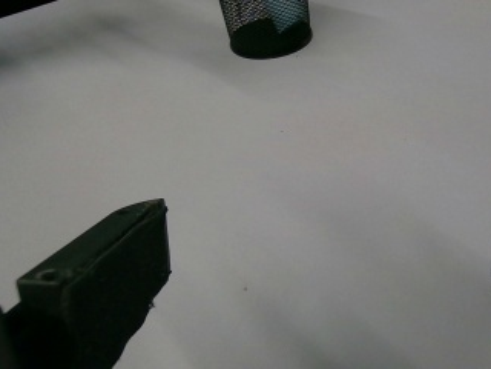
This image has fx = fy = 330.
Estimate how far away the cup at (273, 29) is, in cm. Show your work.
Physical span ~ 7.8 cm
Edge pixels: (227, 29), (310, 29)
Apparent span = 310 - 227 = 83 px
Depth = focal length * physical span / apparent span = 330 * 7.8 / 83 = 31.0 cm
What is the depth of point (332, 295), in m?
0.151
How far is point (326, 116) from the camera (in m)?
0.242
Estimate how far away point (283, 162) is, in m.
0.214
